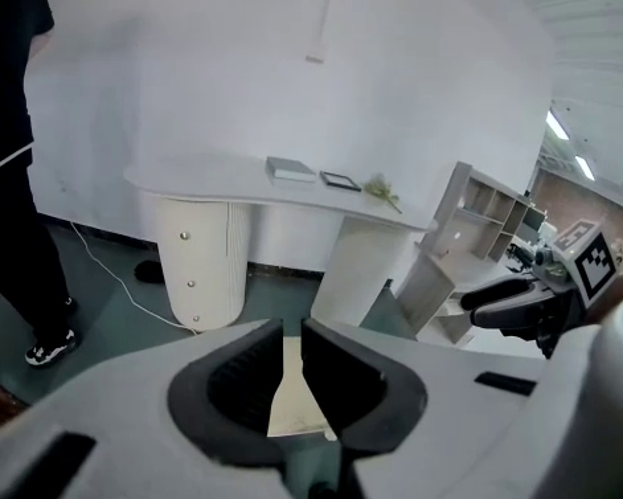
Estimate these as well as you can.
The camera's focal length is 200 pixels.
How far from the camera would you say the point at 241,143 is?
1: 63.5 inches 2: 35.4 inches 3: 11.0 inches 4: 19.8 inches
2

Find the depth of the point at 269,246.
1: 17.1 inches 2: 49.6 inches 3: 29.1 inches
2

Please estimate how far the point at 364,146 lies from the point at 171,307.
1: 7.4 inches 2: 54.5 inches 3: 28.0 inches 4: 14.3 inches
2

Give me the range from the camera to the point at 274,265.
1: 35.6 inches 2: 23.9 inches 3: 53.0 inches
3

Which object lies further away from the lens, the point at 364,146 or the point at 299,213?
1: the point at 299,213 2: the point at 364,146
1

